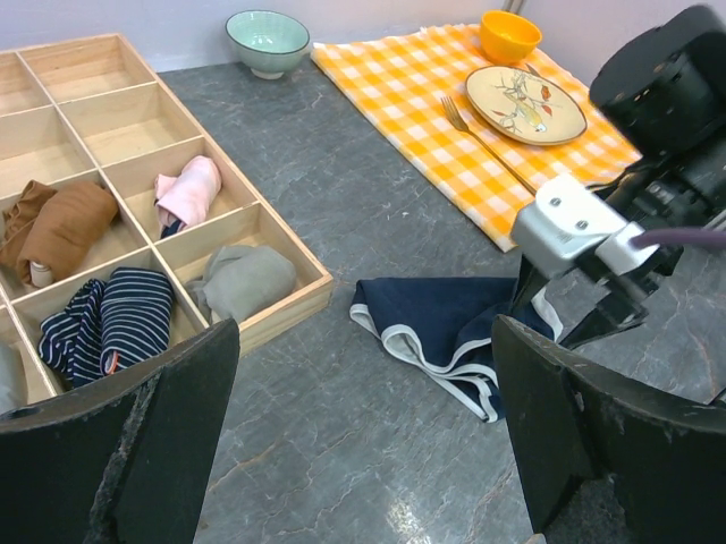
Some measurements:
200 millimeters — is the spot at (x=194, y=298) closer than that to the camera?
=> No
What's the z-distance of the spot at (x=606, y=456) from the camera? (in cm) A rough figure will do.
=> I'd estimate 8 centimeters.
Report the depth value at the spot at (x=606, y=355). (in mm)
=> Looks like 472 millimeters.
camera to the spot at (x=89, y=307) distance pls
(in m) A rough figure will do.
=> I'd say 0.35 meters.
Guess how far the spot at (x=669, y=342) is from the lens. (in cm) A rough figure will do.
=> Roughly 50 centimeters from the viewpoint.
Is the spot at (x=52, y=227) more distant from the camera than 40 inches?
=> No
